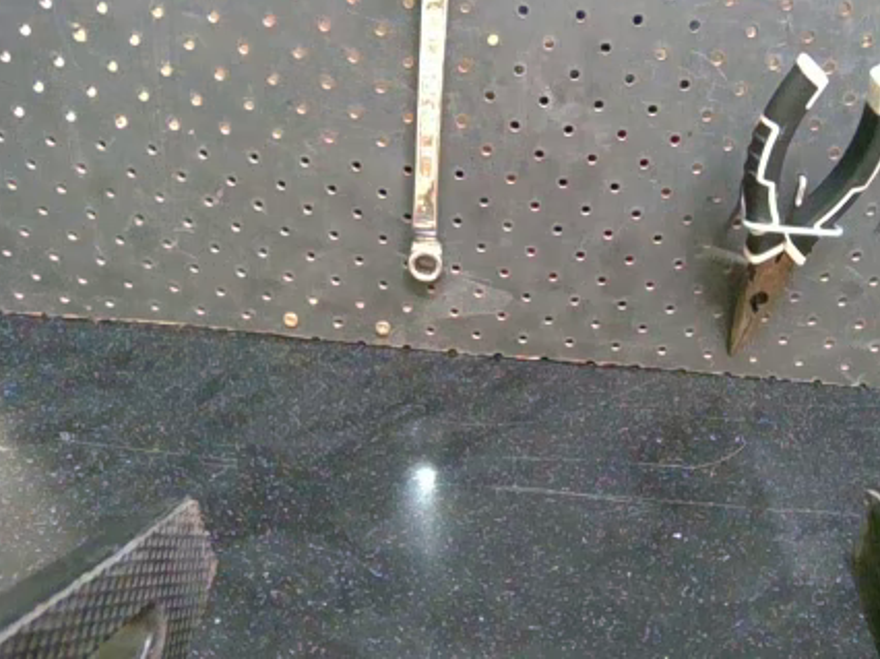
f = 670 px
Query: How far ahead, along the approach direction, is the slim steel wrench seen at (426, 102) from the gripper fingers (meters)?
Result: Counting only the direction the gripper points, the slim steel wrench seen at (426, 102) is ahead of the jaw tips by 0.249 meters.
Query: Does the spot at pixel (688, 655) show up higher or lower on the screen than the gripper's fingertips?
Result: The spot at pixel (688, 655) is lower in the picture.
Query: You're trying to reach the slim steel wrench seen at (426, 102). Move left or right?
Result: With the gripper as reference, the slim steel wrench seen at (426, 102) sits to the left.
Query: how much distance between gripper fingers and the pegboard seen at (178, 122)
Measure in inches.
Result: The gap from the gripper tips to the pegboard seen at (178, 122) is around 12.4 inches.
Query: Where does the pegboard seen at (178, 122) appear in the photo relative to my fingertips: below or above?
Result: In the photo, the pegboard seen at (178, 122) is above the fingertips.
